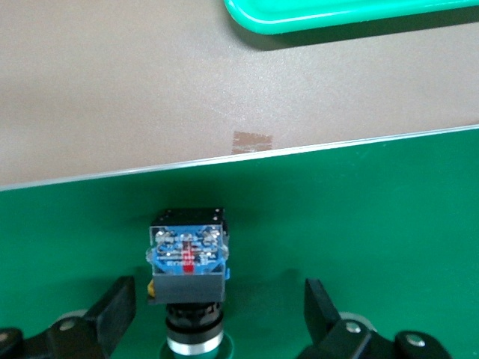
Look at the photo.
**Question:** Estimate the sideways and vertical offset of the green tray at (263,16) from the gripper's line of sight. Give it in inches. Just the number. Count right and down as positive.
**Answer:** 1, -6

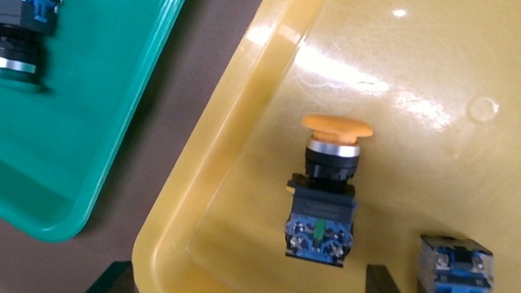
**Question:** Estimate the sideways and vertical offset of the green tray at (33,154) from the gripper's line of sight. Give it in inches. Just the number. Count right and down as positive.
**Answer:** -6, -1

